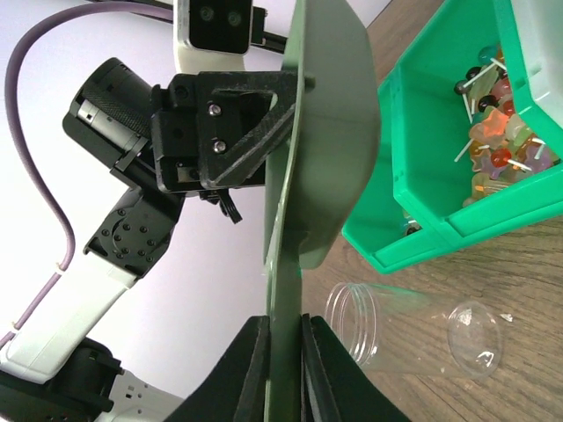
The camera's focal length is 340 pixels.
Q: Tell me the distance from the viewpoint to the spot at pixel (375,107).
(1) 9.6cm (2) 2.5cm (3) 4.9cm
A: (1) 9.6cm
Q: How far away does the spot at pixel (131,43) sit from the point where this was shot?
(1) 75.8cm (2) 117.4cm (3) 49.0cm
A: (1) 75.8cm
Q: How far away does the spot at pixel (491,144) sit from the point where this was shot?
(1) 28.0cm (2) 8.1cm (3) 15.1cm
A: (1) 28.0cm
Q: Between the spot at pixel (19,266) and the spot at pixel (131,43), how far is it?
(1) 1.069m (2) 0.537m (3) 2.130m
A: (2) 0.537m
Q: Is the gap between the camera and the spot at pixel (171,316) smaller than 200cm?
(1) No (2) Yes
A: (2) Yes
